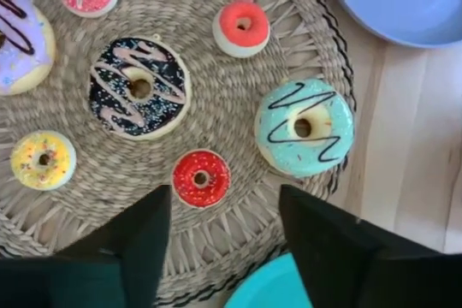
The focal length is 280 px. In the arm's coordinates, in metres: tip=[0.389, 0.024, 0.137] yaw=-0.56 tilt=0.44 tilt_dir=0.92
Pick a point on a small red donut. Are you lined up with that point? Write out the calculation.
Small red donut: pixel (201, 176)
Spot straight below the gripper: (211, 186)
Gap right in the image ≈ -0.008 m
Gap up in the image ≈ 0.008 m
Image right, in the arm's axes = (cos(yaw), sin(yaw)) = (cos(-0.56), sin(-0.56)) = (0.847, -0.531)
Image up, in the arm's axes = (-sin(yaw), cos(yaw)) = (0.531, 0.847)
Move = gap right × image right + gap up × image up = -0.008 × (0.847, -0.531) + 0.008 × (0.531, 0.847) = (-0.003, 0.011) m
New position = tip + move = (0.389, 0.024) + (-0.003, 0.011) = (0.386, 0.035) m
Length of the move = √((-0.003)² + 0.011²) = 0.011 m
Lined up (within 0.02 m)? 0.011 < 0.02, so yes
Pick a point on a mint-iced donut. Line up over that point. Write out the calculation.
Mint-iced donut: pixel (304, 118)
Spot straight below the gripper: (211, 186)
Gap right in the image ≈ 0.082 m
Gap up in the image ≈ 0.060 m
Image right, in the arm's axes = (cos(yaw), sin(yaw)) = (cos(-0.56), sin(-0.56)) = (0.847, -0.531)
Image up, in the arm's axes = (-sin(yaw), cos(yaw)) = (0.531, 0.847)
Move = gap right × image right + gap up × image up = 0.082 × (0.847, -0.531) + 0.060 × (0.531, 0.847) = (0.101, 0.007) m
New position = tip + move = (0.389, 0.024) + (0.101, 0.007) = (0.490, 0.031) m
Length of the move = √(0.101² + 0.007²) = 0.101 m
Lined up before the move (within 0.02 m)? 0.101 ≥ 0.02, so no
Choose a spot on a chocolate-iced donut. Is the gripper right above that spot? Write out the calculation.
Chocolate-iced donut: pixel (140, 85)
Spot straight below the gripper: (211, 186)
Gap right in the image ≈ -0.059 m
Gap up in the image ≈ 0.083 m
Image right, in the arm's axes = (cos(yaw), sin(yaw)) = (cos(-0.56), sin(-0.56)) = (0.847, -0.531)
Image up, in the arm's axes = (-sin(yaw), cos(yaw)) = (0.531, 0.847)
Move = gap right × image right + gap up × image up = -0.059 × (0.847, -0.531) + 0.083 × (0.531, 0.847) = (-0.006, 0.102) m
New position = tip + move = (0.389, 0.024) + (-0.006, 0.102) = (0.383, 0.126) m
Length of the move = √((-0.006)² + 0.102²) = 0.102 m
Lined up (within 0.02 m)? 0.102 ≥ 0.02, so no
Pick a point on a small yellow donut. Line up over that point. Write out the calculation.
Small yellow donut: pixel (44, 157)
Spot straight below the gripper: (211, 186)
Gap right in the image ≈ -0.138 m
Gap up in the image ≈ 0.022 m
Image right, in the arm's axes = (cos(yaw), sin(yaw)) = (cos(-0.56), sin(-0.56)) = (0.847, -0.531)
Image up, in the arm's axes = (-sin(yaw), cos(yaw)) = (0.531, 0.847)
Move = gap right × image right + gap up × image up = -0.138 × (0.847, -0.531) + 0.022 × (0.531, 0.847) = (-0.105, 0.092) m
New position = tip + move = (0.389, 0.024) + (-0.105, 0.092) = (0.284, 0.116) m
Length of the move = √((-0.105)² + 0.092²) = 0.140 m
Lined up before the move (within 0.02 m)? 0.140 ≥ 0.02, so no
